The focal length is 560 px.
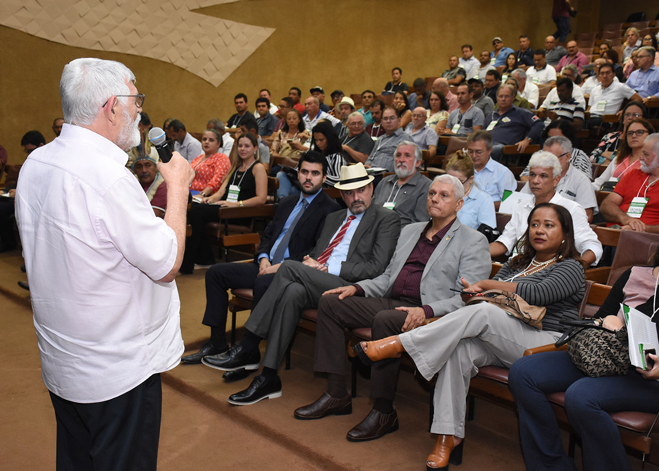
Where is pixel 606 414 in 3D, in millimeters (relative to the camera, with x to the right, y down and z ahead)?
(871, 563, 1770)

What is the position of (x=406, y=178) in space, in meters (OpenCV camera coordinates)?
(0.51, -0.38, 3.77)

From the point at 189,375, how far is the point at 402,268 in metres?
1.25

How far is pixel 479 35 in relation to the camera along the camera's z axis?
13.0 meters

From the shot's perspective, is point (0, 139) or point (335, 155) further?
point (0, 139)

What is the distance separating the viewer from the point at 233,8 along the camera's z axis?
31.7ft

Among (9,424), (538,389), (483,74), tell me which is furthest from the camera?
(483,74)

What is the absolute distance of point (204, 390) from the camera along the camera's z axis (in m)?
2.77

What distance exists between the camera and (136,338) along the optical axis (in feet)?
4.24

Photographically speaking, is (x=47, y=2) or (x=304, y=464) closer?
(x=304, y=464)

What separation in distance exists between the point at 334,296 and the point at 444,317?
2.00 feet

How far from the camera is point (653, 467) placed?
2127 mm

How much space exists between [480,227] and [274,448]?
5.85ft

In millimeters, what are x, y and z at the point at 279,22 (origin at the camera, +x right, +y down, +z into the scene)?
(-910, -3880, 10281)

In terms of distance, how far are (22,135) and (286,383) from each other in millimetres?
7154

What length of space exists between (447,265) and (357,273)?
1.65 ft

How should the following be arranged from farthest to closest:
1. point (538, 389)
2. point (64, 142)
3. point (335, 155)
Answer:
point (335, 155), point (538, 389), point (64, 142)

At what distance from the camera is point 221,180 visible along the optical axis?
531cm

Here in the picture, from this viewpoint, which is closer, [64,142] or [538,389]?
[64,142]

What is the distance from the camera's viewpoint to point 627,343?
185 cm

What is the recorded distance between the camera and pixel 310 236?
3.36 metres

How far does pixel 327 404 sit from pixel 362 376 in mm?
492

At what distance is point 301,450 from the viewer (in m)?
2.26
